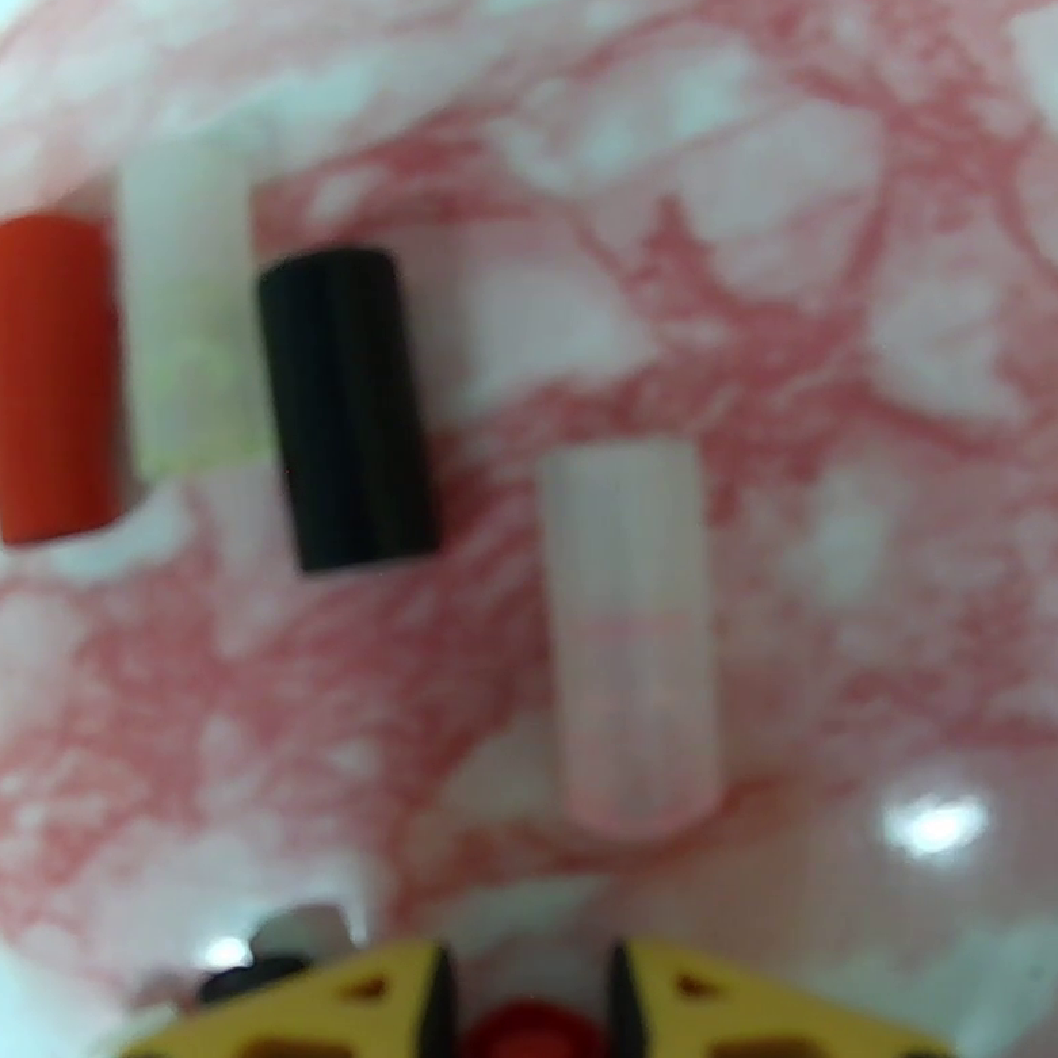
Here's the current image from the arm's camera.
> Which is horizontally closer to the left edge of the image, the translucent cap at x=630, y=633 or the black cap at x=344, y=409?
A) the black cap
B) the translucent cap
A
> If a vertical line swept across the image from left to right, which would it hit last: the black cap at x=344, y=409 or the translucent cap at x=630, y=633?
A) the translucent cap
B) the black cap
A
